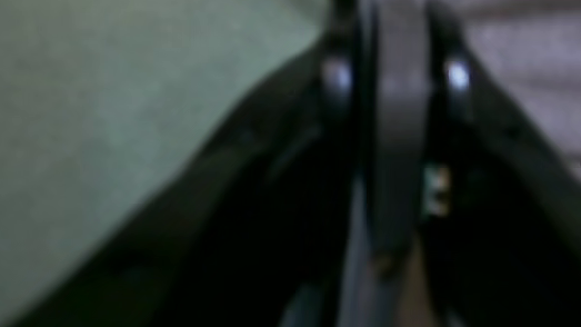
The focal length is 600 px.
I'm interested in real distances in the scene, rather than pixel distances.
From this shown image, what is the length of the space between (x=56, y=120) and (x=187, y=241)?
0.232 ft

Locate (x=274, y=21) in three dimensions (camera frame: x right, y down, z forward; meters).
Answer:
(-0.003, -0.028, 0.120)

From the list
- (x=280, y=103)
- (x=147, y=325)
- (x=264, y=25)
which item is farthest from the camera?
(x=264, y=25)

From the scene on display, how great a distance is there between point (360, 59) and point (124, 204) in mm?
55

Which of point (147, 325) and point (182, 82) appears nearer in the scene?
point (147, 325)

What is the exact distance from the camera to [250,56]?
120 mm

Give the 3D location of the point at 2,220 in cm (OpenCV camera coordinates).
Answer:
(-5.5, 1.0, 13.0)

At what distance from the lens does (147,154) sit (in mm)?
125

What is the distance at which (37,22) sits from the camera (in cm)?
12.7

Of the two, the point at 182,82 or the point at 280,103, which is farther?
the point at 182,82

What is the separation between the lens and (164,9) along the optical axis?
0.404ft

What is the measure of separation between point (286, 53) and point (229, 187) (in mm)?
50

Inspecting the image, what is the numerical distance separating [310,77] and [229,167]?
0.024m

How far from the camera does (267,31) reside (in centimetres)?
12.0

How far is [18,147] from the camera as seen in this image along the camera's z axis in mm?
129

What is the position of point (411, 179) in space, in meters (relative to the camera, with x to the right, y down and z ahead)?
(0.020, 0.003, 0.099)

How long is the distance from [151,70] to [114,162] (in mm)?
19

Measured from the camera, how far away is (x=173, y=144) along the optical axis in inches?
4.87

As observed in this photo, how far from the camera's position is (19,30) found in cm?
12.8

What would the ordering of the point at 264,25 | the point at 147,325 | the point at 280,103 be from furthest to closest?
the point at 264,25 > the point at 280,103 > the point at 147,325

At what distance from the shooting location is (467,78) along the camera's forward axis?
92 millimetres
